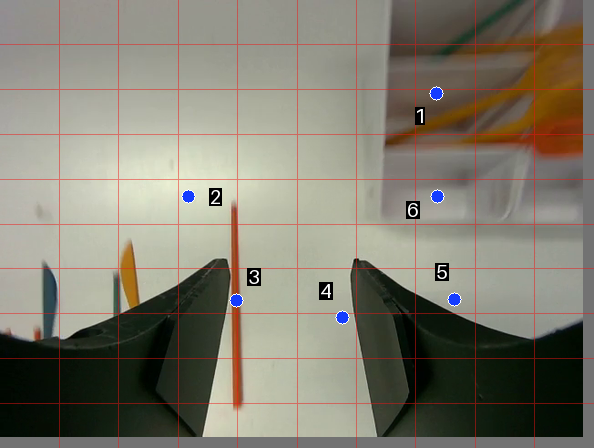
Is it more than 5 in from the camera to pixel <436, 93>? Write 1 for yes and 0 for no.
1
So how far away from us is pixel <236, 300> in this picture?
13.1 in
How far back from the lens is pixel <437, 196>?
12.7 in
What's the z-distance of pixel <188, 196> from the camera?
13.5 in
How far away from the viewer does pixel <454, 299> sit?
12.6 in
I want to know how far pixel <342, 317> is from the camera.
12.9 in
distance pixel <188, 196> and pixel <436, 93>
9.1 in
